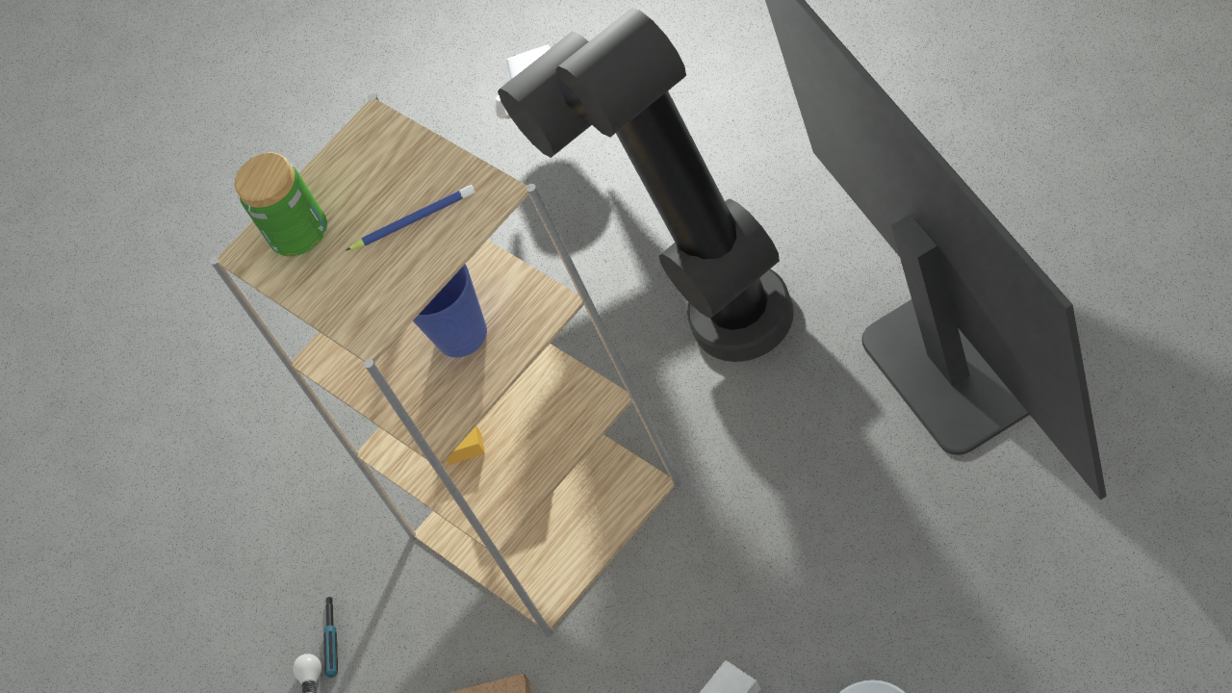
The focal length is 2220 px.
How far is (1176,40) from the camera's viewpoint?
2.829 m

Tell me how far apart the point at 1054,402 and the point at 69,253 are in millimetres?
1490

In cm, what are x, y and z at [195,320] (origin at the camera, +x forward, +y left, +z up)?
(301.4, 57.1, 3.6)

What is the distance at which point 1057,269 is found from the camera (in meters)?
2.690

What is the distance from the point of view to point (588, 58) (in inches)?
95.28

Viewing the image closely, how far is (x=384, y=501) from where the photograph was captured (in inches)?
104.28

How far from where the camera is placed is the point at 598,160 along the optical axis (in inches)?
117.22

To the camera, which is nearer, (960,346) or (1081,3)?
(960,346)

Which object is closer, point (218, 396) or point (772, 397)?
point (772, 397)

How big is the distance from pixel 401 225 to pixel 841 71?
0.517 m

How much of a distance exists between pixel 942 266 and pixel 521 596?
1.973 ft

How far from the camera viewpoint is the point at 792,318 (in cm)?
274.7

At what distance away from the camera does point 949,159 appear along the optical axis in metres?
2.823

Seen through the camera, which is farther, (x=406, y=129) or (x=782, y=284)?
(x=782, y=284)

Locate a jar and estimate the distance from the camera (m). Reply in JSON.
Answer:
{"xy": [280, 204], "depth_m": 2.153}

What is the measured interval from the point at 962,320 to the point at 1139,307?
259mm

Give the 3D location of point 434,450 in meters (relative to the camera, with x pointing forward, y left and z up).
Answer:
(2.292, 0.187, -0.108)

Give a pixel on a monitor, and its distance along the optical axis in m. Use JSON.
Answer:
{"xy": [942, 267], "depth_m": 2.452}

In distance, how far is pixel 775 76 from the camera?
2.974 m
